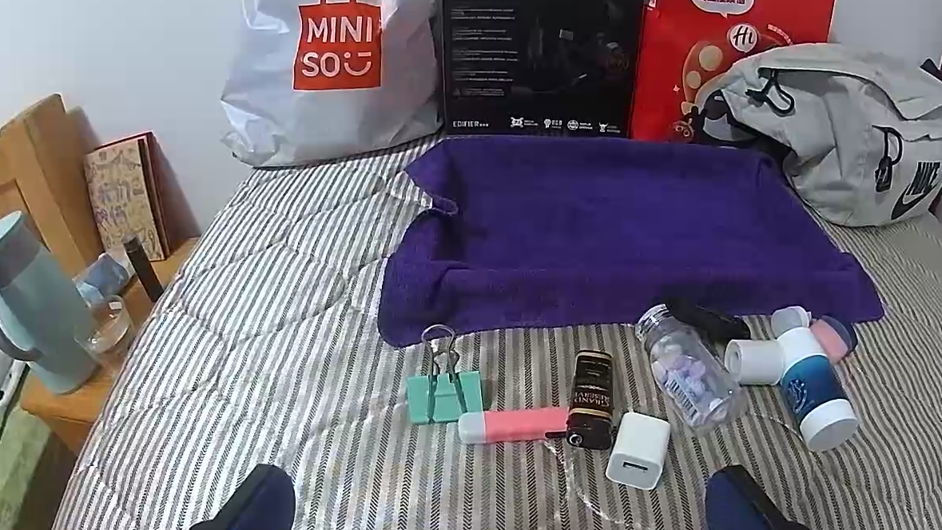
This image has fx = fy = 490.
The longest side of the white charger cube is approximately 4 cm.
